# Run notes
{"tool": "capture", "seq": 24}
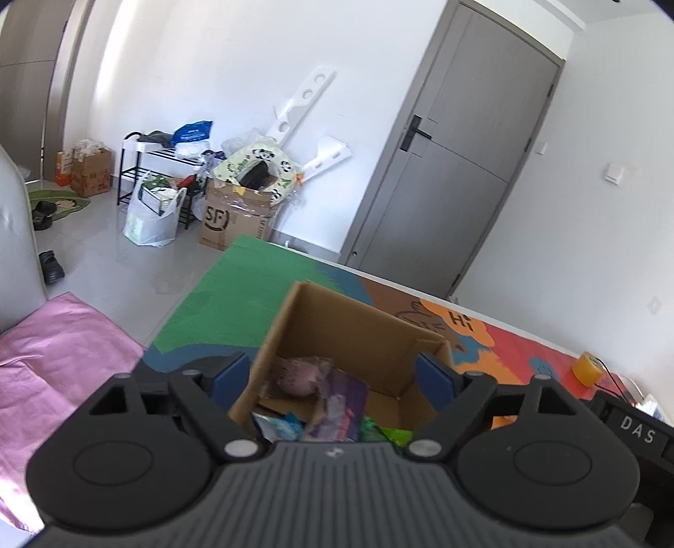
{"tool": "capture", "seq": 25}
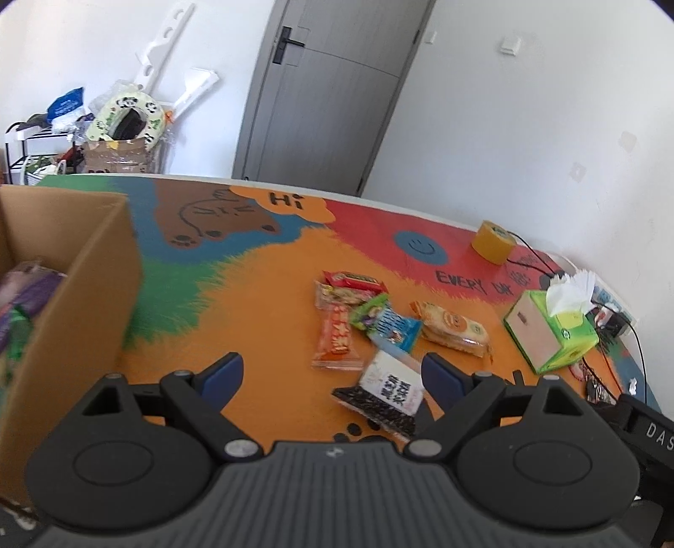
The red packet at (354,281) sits 32 centimetres from the camera.
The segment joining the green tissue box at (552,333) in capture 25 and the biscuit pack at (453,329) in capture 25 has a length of 13 centimetres.
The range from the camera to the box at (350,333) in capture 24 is 29 centimetres.
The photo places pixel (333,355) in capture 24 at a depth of 30 centimetres.
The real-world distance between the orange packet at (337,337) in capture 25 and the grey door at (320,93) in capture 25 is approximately 173 centimetres.
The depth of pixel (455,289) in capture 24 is 211 centimetres.
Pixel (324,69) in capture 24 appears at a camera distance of 146 centimetres.
